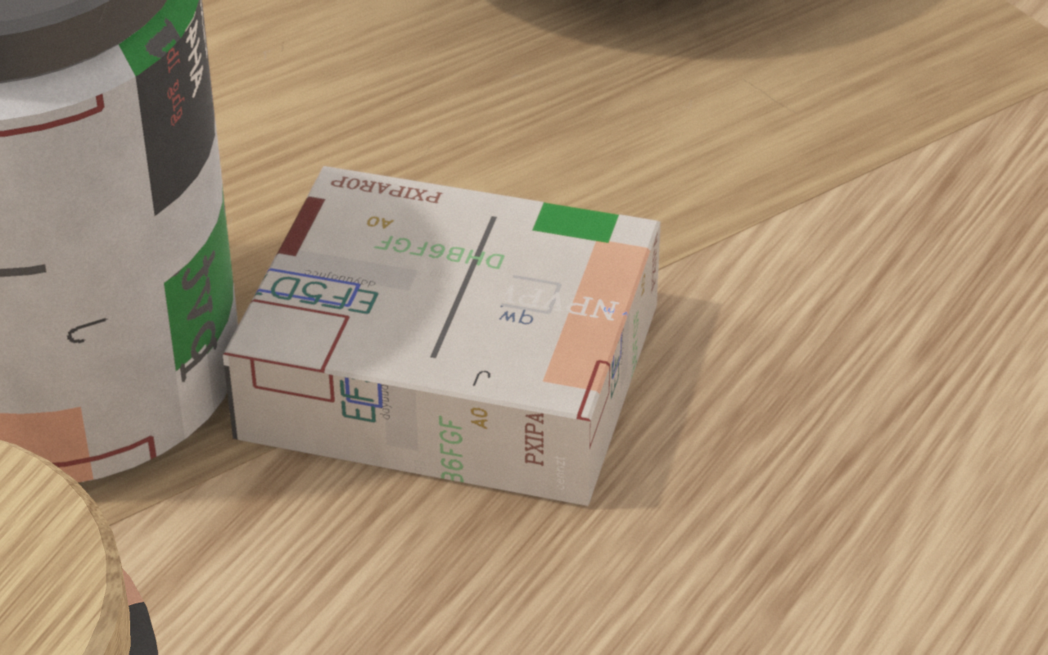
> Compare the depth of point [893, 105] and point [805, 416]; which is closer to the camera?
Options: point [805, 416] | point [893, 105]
point [805, 416]
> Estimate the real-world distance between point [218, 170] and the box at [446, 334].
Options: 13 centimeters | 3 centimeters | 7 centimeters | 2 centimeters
7 centimeters
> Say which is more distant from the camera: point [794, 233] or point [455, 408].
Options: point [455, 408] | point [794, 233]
point [794, 233]
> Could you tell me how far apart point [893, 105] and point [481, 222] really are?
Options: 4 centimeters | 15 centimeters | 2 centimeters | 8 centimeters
15 centimeters
